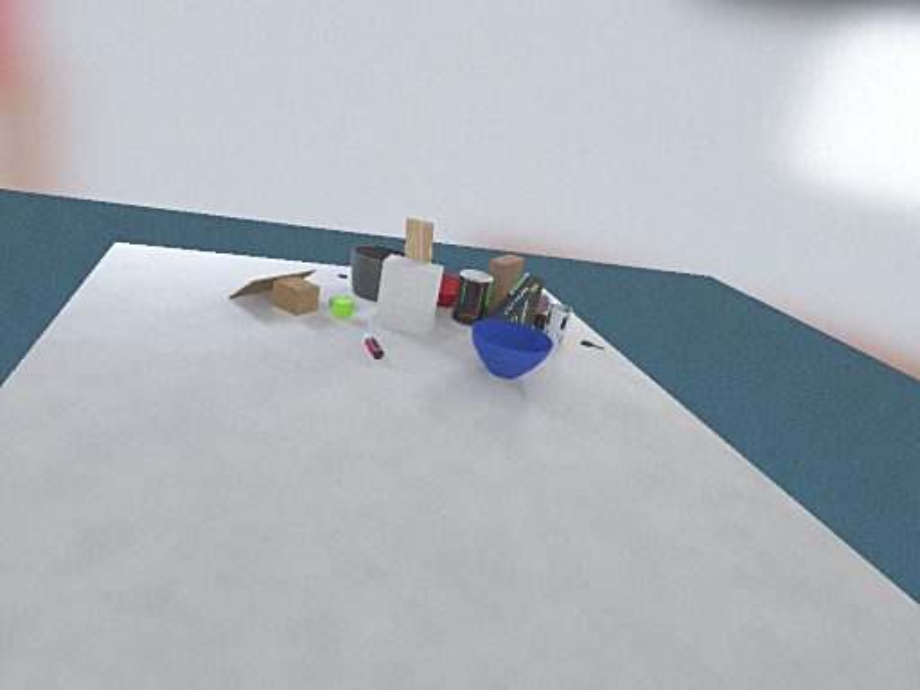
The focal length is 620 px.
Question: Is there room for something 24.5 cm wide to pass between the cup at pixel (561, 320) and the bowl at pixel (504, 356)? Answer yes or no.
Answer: No

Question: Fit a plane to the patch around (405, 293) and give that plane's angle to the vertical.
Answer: 0 degrees

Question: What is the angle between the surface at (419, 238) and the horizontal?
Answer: 60 degrees

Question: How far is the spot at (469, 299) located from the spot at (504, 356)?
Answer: 28.5 cm

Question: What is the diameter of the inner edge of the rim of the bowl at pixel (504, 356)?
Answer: 15.0 cm

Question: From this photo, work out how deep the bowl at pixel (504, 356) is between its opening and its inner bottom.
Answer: 6.9 cm

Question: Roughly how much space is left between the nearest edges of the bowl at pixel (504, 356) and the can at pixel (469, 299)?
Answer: 14.1 cm

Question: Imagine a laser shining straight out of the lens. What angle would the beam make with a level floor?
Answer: 22 degrees

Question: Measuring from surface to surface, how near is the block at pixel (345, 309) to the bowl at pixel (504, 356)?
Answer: 26.9 cm

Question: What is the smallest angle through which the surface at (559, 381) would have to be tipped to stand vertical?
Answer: 90 degrees

